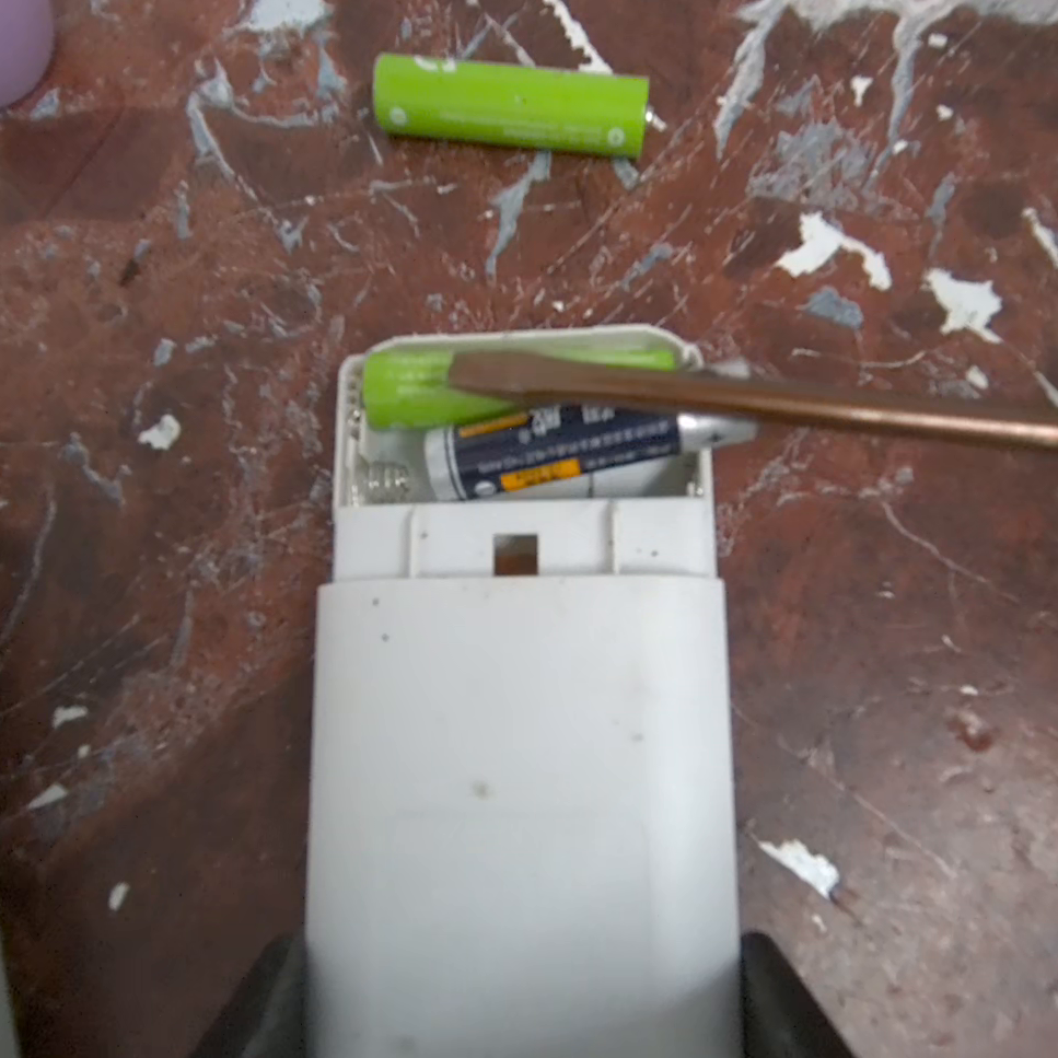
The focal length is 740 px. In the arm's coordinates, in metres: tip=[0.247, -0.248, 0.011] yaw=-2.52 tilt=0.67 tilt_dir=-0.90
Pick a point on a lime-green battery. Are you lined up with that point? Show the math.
Lime-green battery: pixel (438, 96)
Spot straight below the gripper: (526, 988)
Error right in the image: about -0.013 m
Error up in the image: about 0.121 m
Image right, in the arm's axes = (cos(yaw), sin(yaw)) = (cos(-2.52), sin(-2.52)) = (-0.813, -0.582)
Image up, in the arm's axes = (-sin(yaw), cos(yaw)) = (0.582, -0.813)
Move = error right * image right + error up * image up = -0.013 * (-0.813, -0.582) + 0.121 * (0.582, -0.813) = (0.081, -0.091) m
Goal = tip + move = (0.247, -0.248) + (0.081, -0.091) = (0.328, -0.339) m
Length of the move = sqrt(0.081^2 + (-0.091)^2) = 0.122 m
Lined up (within 0.02 m)? 0.122 >= 0.02, so no
